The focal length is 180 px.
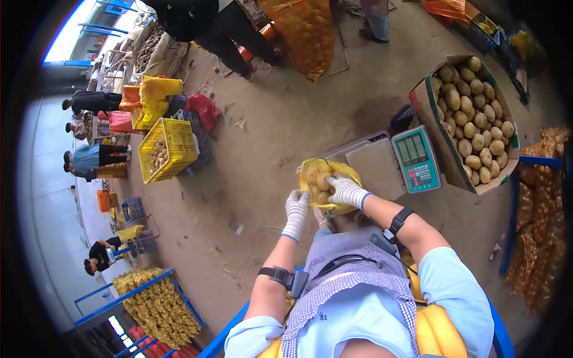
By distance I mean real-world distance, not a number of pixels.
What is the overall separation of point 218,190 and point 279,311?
1351mm

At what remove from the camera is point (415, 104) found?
1.793ft

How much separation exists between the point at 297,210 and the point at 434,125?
1.664 feet

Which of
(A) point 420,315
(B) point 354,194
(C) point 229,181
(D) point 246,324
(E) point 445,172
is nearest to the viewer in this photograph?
(A) point 420,315

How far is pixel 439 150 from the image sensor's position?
500 millimetres

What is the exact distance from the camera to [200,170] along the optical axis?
1.475m

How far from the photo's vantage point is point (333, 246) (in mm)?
637

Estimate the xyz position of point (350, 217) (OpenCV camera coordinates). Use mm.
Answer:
(355, 222, 1154)

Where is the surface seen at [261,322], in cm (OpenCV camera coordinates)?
(-5.3, 21.1, 21.5)

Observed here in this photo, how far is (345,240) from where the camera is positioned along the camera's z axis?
25.64 inches

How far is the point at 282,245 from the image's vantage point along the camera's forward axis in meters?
0.425

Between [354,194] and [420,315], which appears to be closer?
[420,315]

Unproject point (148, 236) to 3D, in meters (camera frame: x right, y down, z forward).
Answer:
(-2.345, 0.833, 2.101)

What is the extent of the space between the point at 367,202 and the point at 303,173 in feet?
0.716

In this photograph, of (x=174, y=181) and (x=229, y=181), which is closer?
(x=229, y=181)

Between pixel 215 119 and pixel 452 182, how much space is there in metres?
1.667

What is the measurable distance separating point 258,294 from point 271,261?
95 mm

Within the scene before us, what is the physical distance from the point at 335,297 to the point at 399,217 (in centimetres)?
20.8

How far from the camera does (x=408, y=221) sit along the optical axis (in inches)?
12.74

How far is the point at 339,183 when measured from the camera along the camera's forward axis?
19.70 inches

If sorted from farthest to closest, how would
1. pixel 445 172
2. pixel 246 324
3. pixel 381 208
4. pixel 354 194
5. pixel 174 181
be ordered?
pixel 174 181 → pixel 445 172 → pixel 354 194 → pixel 381 208 → pixel 246 324

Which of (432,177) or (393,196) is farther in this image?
(393,196)

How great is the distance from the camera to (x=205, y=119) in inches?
55.96
